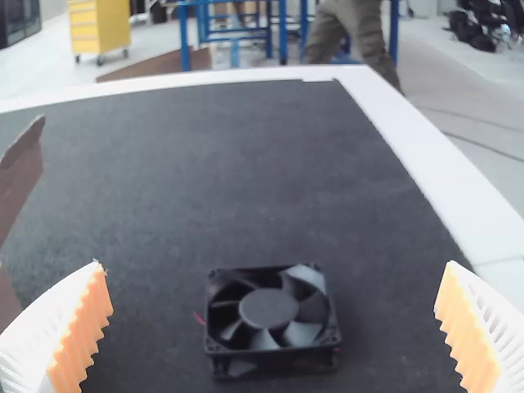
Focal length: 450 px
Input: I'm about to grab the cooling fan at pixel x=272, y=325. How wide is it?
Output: 0.091 m
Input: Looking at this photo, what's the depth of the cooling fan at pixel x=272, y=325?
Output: 0.308 m
